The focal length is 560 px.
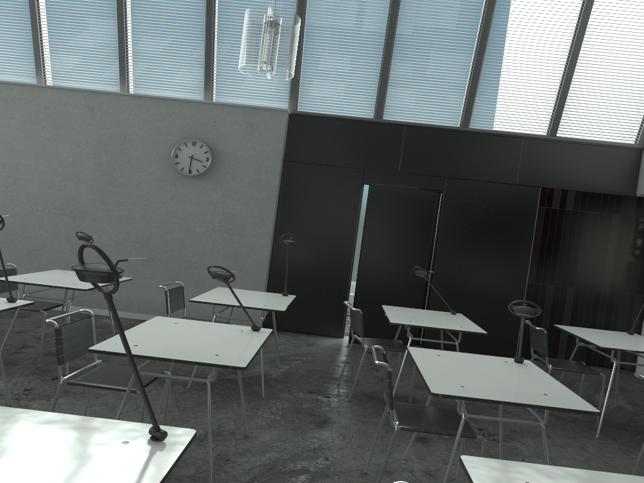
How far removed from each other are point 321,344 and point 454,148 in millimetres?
2670

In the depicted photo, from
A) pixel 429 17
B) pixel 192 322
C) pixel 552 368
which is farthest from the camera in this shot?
pixel 429 17

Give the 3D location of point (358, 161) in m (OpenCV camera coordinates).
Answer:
(0.42, -0.91, 6.41)

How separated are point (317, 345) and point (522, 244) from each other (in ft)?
8.54

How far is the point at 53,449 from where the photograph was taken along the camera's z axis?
144 centimetres

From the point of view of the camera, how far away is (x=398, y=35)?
241 inches

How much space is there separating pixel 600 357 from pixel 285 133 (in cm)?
443

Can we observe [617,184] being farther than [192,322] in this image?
Yes

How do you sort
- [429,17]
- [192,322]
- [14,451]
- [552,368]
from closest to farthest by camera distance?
[14,451]
[192,322]
[552,368]
[429,17]

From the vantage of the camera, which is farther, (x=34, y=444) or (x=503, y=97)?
(x=503, y=97)

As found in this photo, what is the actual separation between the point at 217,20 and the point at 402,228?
10.2 feet

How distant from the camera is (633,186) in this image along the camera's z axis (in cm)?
630

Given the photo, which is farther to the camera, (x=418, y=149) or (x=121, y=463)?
(x=418, y=149)

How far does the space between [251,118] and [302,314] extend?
2.31 metres

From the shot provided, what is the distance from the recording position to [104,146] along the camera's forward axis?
6315mm

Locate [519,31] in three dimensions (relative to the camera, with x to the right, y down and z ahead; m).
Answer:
(2.11, -2.25, 5.97)

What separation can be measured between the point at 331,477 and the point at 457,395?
1001 millimetres

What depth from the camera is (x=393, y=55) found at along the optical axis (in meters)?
6.20

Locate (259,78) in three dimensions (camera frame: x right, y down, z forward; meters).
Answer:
(-0.72, -1.86, 6.39)

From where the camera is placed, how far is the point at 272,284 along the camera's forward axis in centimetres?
650

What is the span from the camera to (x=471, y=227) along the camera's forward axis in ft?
21.0

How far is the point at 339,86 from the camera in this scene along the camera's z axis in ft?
20.8

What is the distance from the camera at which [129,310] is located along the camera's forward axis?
6.36m
